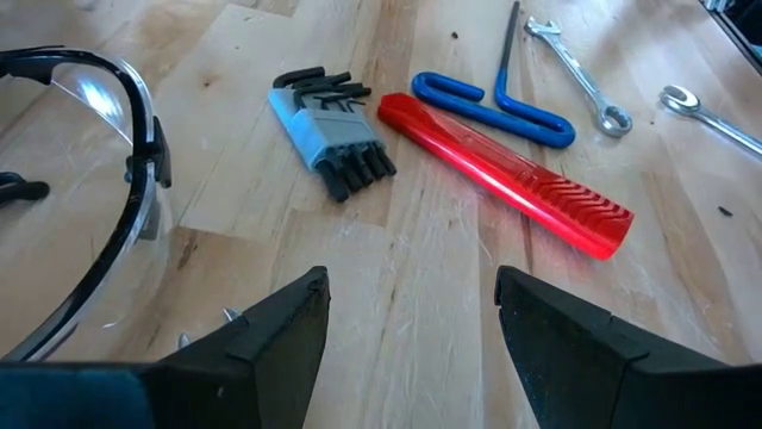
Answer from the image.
To hold on to the red-handled cutter with a single half-width crop, which side should I cut away, right or left?
=> left
If this photo were printed on thin paper and held up to a light, would the hex keys at pixel (333, 131) look to the left or right of the red-handled cutter when seen from the front?
=> left
